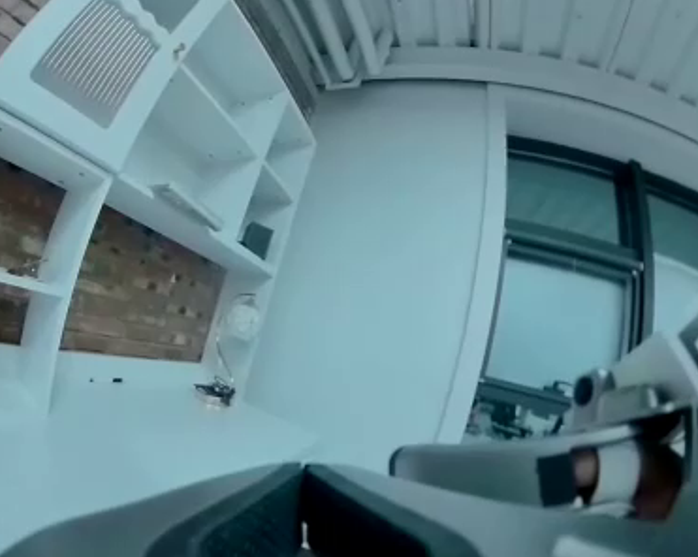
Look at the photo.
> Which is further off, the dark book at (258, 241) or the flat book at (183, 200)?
The dark book
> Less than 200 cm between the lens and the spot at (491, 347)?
Yes
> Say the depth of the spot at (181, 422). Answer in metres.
~0.580 m
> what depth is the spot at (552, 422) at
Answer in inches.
~47.0 in
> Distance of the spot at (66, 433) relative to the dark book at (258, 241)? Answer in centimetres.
~80.7 cm
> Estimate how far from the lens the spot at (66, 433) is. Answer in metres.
~0.306 m
